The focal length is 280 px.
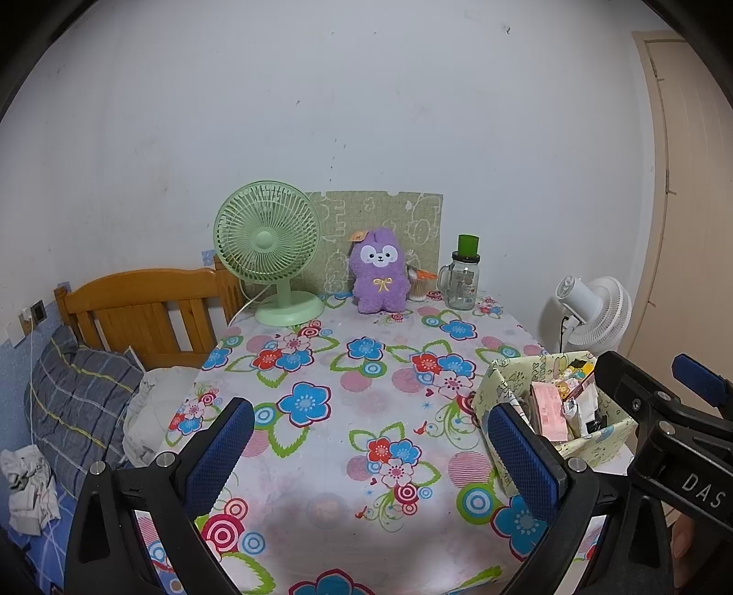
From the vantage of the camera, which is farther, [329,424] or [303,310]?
[303,310]

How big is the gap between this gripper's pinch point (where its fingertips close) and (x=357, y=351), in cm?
41.2

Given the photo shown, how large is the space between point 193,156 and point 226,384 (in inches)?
24.61

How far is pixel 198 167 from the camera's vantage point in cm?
58.5

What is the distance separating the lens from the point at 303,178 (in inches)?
25.56

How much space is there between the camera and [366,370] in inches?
19.23

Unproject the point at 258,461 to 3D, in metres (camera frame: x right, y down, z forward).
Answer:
(-0.144, 0.182, 0.311)

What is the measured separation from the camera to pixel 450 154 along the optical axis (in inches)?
25.58

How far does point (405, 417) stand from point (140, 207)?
91.7 cm

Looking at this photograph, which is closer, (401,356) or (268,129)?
(401,356)

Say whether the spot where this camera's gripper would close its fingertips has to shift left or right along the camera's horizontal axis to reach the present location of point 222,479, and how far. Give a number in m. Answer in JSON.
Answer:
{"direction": "left", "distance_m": 0.051}

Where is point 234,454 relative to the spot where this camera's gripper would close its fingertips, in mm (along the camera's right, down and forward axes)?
(-51, 16, -41)

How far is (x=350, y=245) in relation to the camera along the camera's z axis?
29.49 inches

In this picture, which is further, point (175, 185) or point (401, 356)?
point (175, 185)

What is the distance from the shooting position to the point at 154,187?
0.579 meters

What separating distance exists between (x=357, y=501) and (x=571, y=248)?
1.015 m

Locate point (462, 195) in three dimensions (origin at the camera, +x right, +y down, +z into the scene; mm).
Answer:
(258, -349, 705)

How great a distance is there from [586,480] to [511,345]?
21.88 inches

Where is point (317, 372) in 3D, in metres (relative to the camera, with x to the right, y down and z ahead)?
(-0.091, 0.092, 0.482)

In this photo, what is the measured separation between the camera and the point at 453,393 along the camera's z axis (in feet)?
1.408

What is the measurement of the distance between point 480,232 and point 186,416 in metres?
0.844

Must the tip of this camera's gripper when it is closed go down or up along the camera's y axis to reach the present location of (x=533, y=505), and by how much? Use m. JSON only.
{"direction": "down", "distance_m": 0.025}

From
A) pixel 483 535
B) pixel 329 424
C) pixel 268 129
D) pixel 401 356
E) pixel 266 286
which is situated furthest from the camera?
pixel 266 286

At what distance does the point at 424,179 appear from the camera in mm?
681

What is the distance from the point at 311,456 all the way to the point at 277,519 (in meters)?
0.100

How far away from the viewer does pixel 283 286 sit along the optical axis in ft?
2.145

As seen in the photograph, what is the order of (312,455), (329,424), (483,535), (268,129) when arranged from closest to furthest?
(483,535) → (312,455) → (329,424) → (268,129)
